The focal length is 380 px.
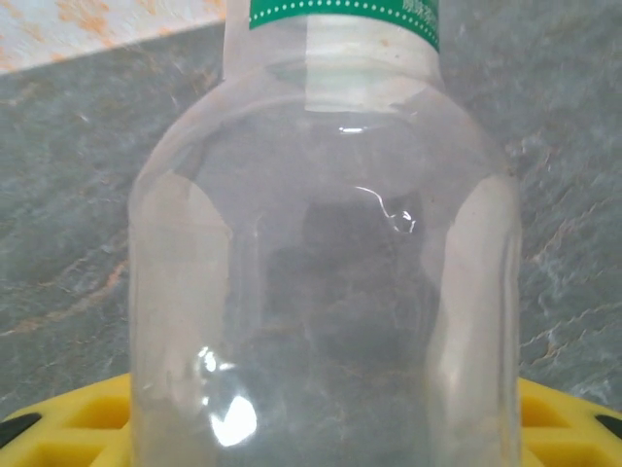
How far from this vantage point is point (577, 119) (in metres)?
0.257

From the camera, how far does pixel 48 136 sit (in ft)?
1.249

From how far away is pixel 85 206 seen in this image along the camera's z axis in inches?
12.87

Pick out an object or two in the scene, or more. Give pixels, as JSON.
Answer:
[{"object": "clear bottle", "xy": [326, 272]}]

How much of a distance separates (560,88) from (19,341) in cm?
44.0

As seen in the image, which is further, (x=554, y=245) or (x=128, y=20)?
(x=128, y=20)

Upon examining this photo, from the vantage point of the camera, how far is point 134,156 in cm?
33.9

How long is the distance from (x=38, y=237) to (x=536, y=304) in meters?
0.383

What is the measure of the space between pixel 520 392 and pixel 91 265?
0.314 metres

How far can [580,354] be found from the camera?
19.9 centimetres

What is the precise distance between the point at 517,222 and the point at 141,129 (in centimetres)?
32.3

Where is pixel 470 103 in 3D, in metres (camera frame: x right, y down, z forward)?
(0.117, -0.095, 0.282)

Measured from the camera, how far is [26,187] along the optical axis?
355 millimetres

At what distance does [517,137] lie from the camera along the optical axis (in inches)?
10.31

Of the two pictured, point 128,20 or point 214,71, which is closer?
point 214,71

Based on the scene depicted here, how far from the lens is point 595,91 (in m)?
0.263

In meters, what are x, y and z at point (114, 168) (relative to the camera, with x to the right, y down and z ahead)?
(-0.180, -0.055, 0.339)

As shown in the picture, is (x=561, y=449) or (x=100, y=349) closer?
(x=561, y=449)
